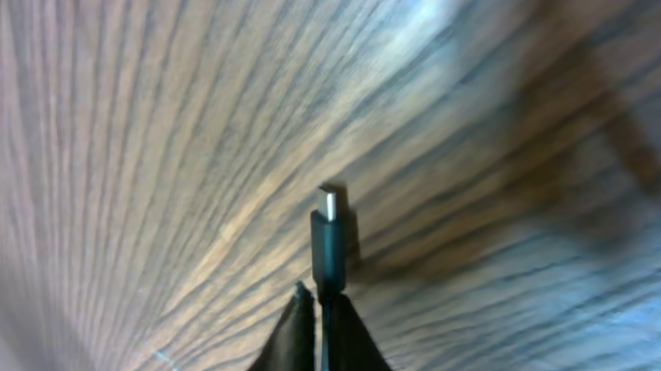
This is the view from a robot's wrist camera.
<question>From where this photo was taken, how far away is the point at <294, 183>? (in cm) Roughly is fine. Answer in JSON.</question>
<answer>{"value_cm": 10}</answer>
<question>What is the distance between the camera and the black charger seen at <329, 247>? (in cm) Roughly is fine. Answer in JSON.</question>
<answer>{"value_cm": 9}</answer>
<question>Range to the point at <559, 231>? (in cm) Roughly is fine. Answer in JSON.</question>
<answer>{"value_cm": 7}</answer>
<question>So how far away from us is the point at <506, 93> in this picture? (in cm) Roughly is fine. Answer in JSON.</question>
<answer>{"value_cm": 7}</answer>
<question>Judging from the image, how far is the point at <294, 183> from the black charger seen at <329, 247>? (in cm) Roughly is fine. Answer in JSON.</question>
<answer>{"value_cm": 2}</answer>
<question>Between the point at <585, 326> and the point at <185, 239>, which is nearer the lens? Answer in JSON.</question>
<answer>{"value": "point at <585, 326>"}</answer>
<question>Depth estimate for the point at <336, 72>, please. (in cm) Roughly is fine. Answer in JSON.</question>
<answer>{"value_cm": 8}</answer>
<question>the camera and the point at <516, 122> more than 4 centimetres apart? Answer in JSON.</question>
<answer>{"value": true}</answer>
